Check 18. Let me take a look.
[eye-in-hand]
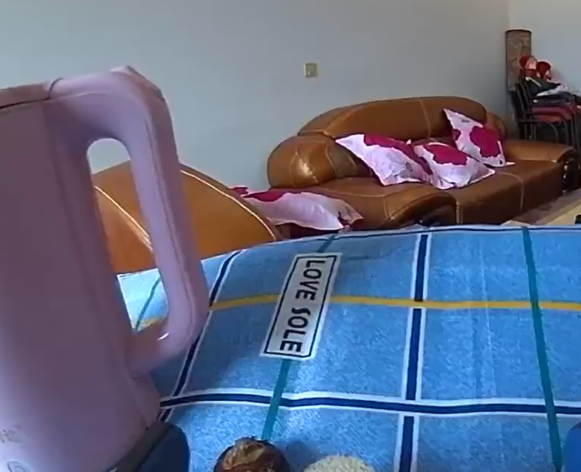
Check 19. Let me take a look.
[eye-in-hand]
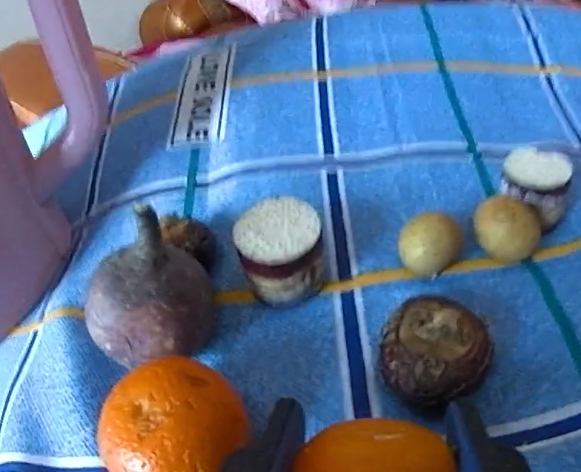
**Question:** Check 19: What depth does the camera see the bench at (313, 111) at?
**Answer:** Approximately 0.27 m.

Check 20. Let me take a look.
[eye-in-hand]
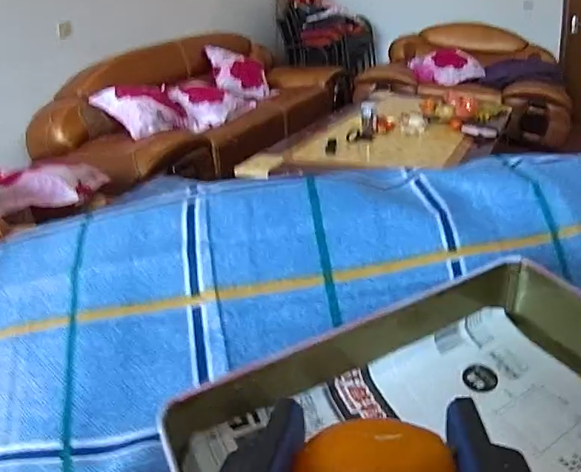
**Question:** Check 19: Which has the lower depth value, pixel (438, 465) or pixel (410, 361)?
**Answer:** Pixel (438, 465).

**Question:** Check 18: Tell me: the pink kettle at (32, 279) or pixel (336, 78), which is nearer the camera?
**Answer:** The pink kettle at (32, 279).

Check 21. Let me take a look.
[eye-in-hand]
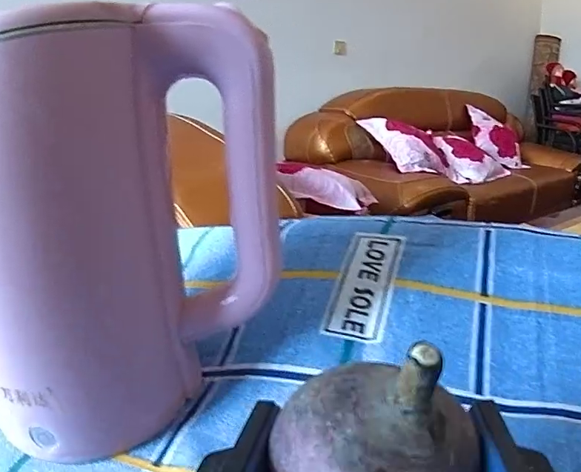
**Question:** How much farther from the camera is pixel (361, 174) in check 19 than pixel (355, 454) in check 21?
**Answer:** 0.15 m.

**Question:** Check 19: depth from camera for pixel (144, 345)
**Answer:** Approximately 0.15 m.

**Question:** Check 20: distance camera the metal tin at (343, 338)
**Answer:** Approximately 0.20 m.

